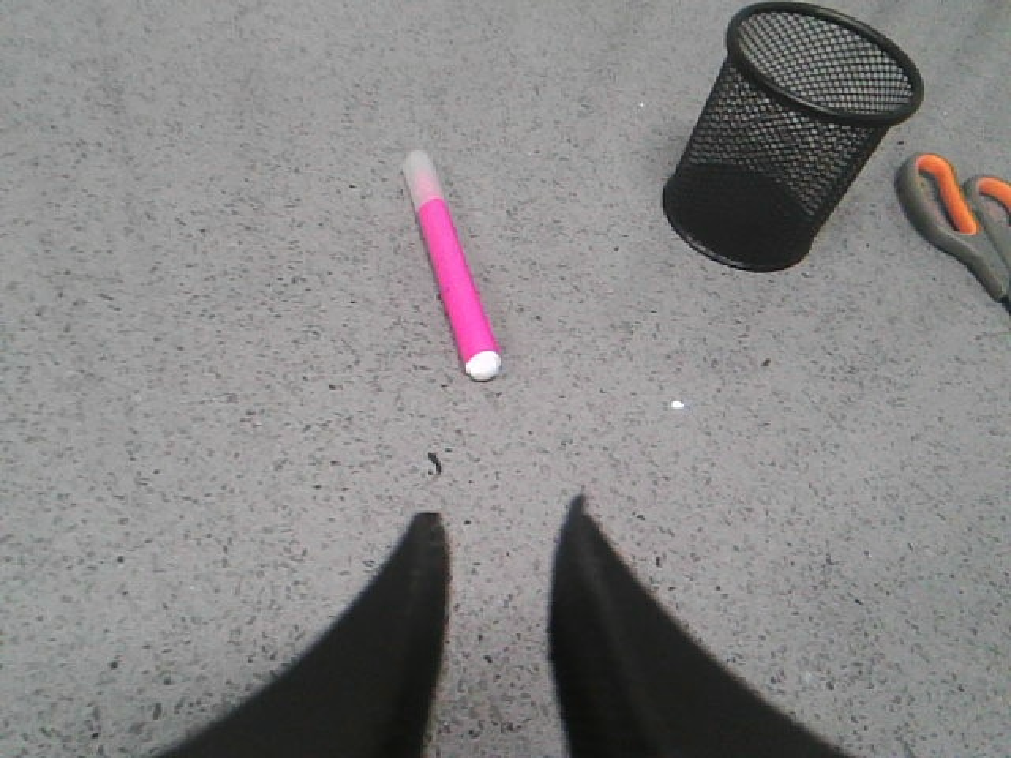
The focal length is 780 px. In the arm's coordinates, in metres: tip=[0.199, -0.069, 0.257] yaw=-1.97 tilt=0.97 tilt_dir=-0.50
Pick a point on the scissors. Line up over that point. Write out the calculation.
Scissors: at (967, 220)
Spot straight below the gripper: (409, 735)
Error right in the image ≈ 0.286 m
Error up in the image ≈ 0.268 m
Image right, in the arm's axes = (cos(yaw), sin(yaw)) = (cos(-1.97), sin(-1.97)) = (-0.389, -0.921)
Image up, in the arm's axes = (-sin(yaw), cos(yaw)) = (0.921, -0.389)
Move = error right × image right + error up × image up = 0.286 × (-0.389, -0.921) + 0.268 × (0.921, -0.389) = (0.136, -0.368) m
New position = tip + move = (0.199, -0.069) + (0.136, -0.368) = (0.335, -0.437) m
Distance to move = √(0.136² + (-0.368)²) = 0.392 m
Lined up before moving (within 0.02 m)? 0.392 ≥ 0.02, so no
